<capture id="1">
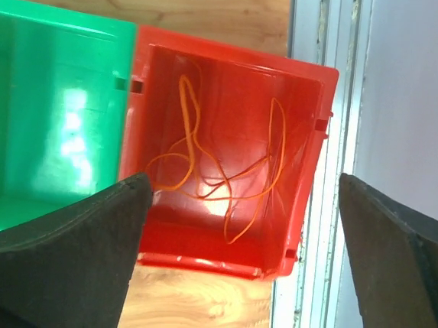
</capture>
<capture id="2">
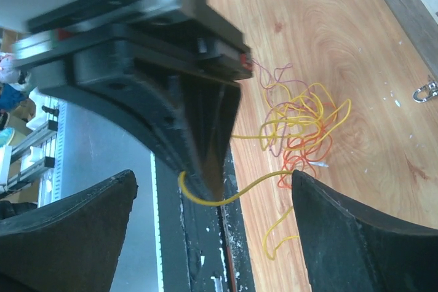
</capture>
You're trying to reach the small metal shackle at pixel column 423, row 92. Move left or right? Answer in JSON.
{"estimate": "right"}

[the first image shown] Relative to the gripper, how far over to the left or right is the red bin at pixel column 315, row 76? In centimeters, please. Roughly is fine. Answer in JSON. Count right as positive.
{"right_cm": 4}

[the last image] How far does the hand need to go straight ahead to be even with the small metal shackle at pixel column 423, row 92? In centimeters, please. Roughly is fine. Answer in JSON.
{"estimate_cm": 13}

